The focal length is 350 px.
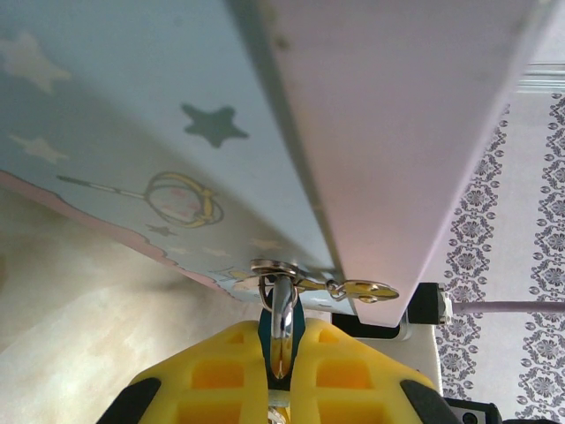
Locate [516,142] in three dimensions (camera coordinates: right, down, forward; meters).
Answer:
(0.446, -0.134, 0.637)

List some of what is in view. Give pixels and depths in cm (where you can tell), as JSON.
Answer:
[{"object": "tiny teal padlock", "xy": [297, 320], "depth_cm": 8.9}, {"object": "chain link", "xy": [366, 289]}, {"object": "tin box", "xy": [132, 106]}]

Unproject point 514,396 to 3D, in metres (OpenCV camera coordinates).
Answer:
(0.391, 0.298, 0.565)

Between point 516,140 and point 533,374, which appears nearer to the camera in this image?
point 533,374

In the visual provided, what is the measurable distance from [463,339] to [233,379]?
25.79 inches

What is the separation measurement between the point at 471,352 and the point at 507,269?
15.7cm

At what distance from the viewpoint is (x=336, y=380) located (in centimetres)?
7.3

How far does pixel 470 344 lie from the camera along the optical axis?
1.962 ft

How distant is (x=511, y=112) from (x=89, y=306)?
0.773 meters

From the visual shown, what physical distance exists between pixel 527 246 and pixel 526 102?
0.271m

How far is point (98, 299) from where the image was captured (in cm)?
10.8

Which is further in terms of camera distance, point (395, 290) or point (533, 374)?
point (533, 374)

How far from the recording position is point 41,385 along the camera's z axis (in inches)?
3.69

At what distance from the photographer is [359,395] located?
0.059m

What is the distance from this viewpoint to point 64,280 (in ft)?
0.313

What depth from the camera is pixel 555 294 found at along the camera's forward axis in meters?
0.575

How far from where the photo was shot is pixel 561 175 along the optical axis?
1.985 feet

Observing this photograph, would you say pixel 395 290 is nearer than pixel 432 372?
Yes
